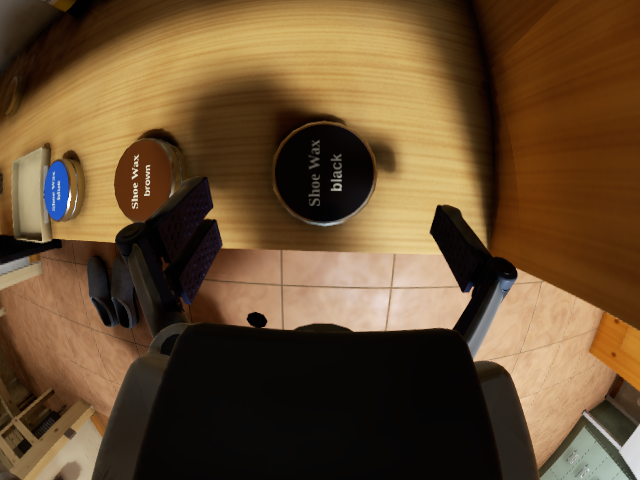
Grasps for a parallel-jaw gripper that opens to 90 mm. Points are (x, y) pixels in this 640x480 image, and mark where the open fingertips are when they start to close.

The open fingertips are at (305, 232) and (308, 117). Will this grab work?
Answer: Yes

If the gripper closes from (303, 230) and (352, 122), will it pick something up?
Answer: Yes

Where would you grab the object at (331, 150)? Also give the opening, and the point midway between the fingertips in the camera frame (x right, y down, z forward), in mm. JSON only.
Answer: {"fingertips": [[264, 183], [384, 168]], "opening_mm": 90, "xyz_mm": [3, -48, 182]}

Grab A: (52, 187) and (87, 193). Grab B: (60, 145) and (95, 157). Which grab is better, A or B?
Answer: A

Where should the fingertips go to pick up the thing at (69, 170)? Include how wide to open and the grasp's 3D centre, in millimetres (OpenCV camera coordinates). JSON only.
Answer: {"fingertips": [[69, 228], [70, 151]], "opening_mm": 90, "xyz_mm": [-292, -58, 187]}

